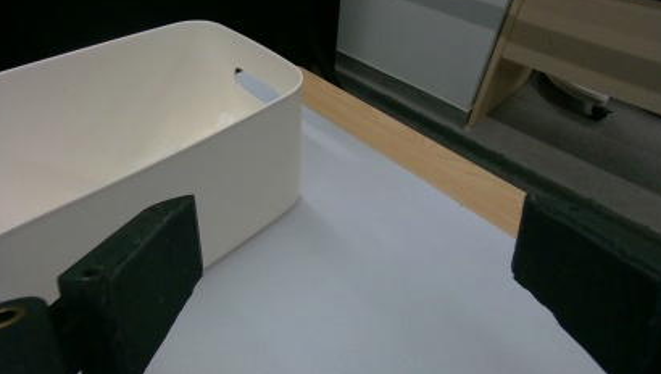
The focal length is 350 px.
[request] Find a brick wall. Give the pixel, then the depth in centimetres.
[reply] No brick wall visible
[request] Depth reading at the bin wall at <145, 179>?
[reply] 21.2 cm
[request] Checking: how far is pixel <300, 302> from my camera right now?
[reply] 30.6 cm
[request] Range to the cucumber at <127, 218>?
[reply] No cucumber in view
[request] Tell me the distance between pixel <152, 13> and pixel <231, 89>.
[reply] 84.2 cm
